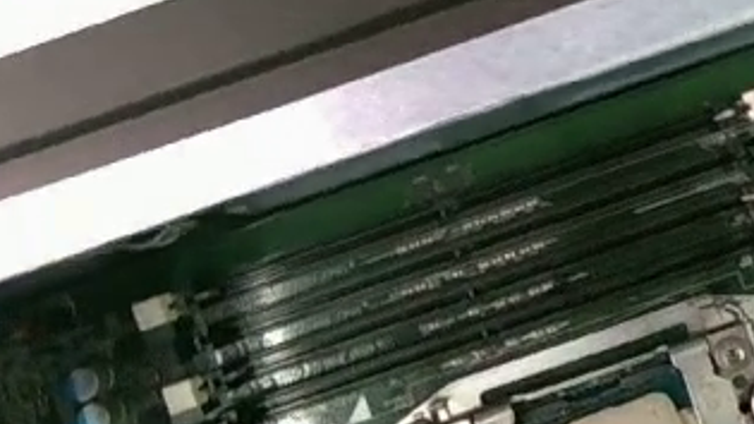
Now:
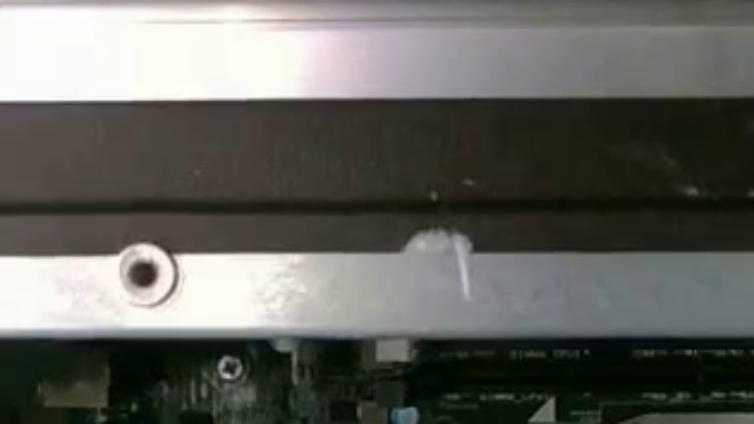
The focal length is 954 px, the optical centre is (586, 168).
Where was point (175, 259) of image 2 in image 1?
out of view
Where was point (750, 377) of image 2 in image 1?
[533, 316]
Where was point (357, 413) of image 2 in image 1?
out of view
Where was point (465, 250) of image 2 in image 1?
moved
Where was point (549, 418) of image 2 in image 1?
[365, 414]
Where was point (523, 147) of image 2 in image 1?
moved
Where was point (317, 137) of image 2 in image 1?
moved
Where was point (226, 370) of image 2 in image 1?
out of view
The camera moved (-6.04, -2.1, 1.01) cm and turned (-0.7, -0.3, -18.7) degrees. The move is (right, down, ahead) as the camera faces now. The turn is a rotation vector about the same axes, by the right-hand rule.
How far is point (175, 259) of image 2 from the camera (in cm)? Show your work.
In image 1: out of view, so can't triangulate
Estimated depth ~ 7.3 cm
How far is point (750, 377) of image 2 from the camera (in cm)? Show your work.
In image 1: (533, 316)
Lens distortion: small
With the camera's turn undone = (533, 316) rotated by (0.7, 0.3, 18.7) degrees = (495, 280)
Disparity in x = 495 - 750 = -255 px
Pixels from centre = 495 - 586 = -91 px
Depth = (focal length * move right - pixels from centre * move ahead) / disparity = (954 * (-6.04) - (-91) * 1.01) / (-255) = (-5762.16 - (-91.91)) / (-255) = -5670.25 / (-255) = 22.2 cm
